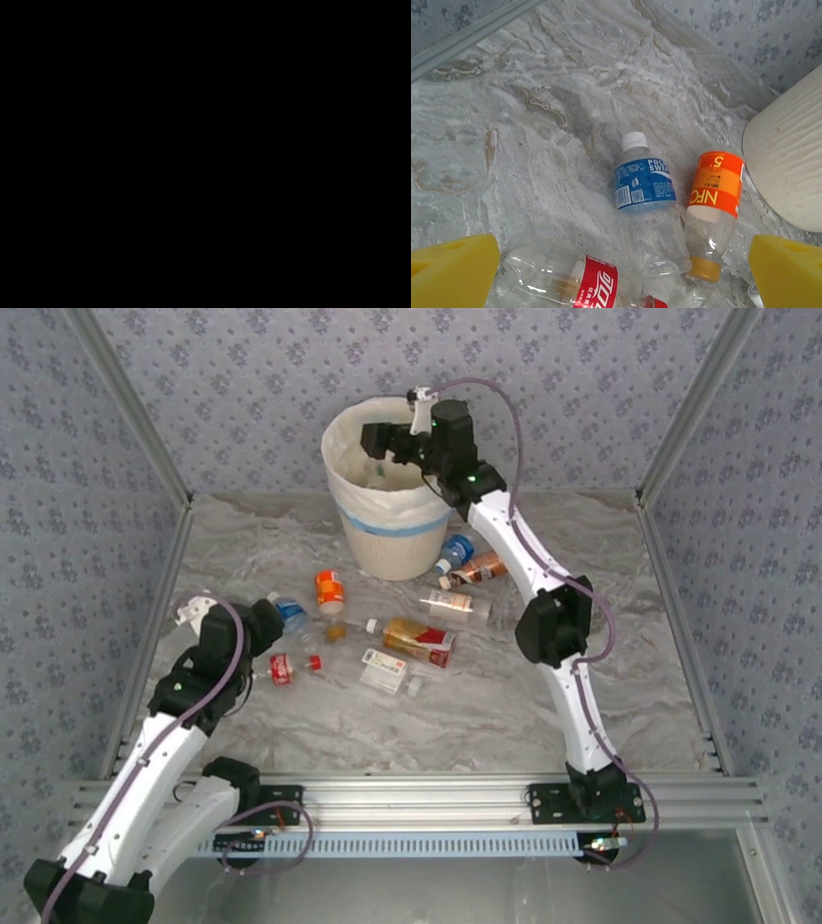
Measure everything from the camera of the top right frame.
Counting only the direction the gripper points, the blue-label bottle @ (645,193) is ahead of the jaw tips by 0.146 m.
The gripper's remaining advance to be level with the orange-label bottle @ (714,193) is 0.176 m.
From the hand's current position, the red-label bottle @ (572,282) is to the left.
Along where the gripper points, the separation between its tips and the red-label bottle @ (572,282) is 0.070 m.
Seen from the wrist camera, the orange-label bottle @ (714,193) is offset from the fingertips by 0.106 m to the right.
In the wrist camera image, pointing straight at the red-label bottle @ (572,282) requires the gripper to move down.
